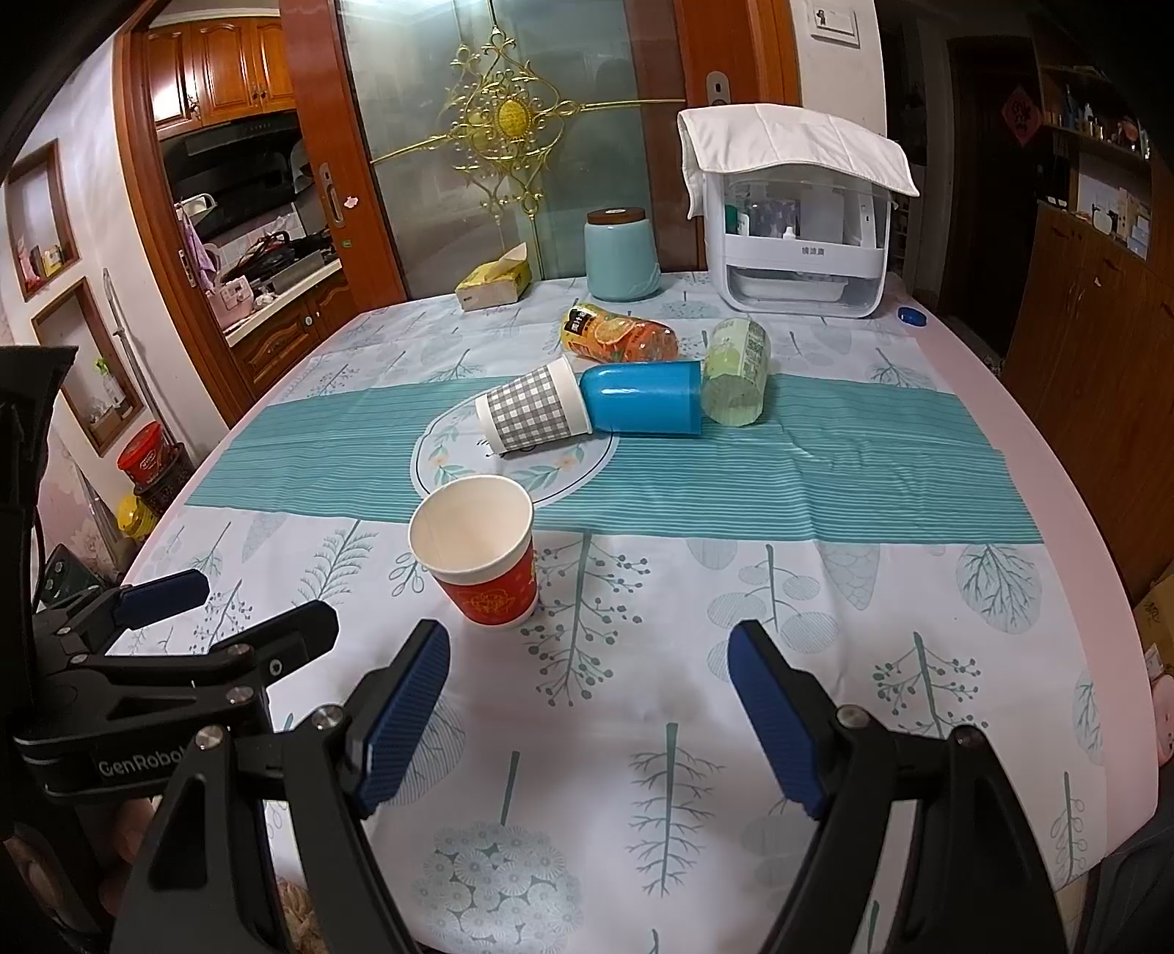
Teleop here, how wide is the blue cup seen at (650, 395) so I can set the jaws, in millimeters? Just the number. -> 59
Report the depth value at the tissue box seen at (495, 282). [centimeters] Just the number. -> 65.4
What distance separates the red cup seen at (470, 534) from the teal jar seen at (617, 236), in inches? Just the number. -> 20.0
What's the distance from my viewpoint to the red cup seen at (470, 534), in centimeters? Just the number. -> 25.0
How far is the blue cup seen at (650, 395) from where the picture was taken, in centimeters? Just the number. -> 34.8
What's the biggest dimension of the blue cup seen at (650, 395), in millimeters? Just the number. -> 93
